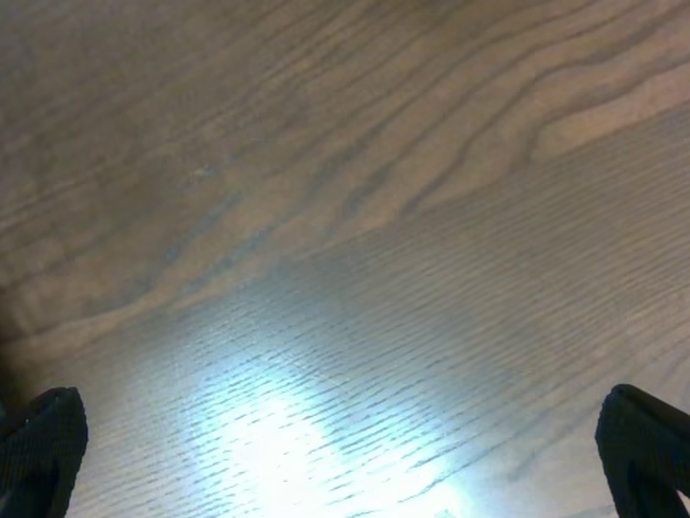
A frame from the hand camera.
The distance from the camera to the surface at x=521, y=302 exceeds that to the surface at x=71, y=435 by 0.18 m.
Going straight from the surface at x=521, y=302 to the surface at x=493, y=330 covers 0.02 m.
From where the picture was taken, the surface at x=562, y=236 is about 0.26 m away.
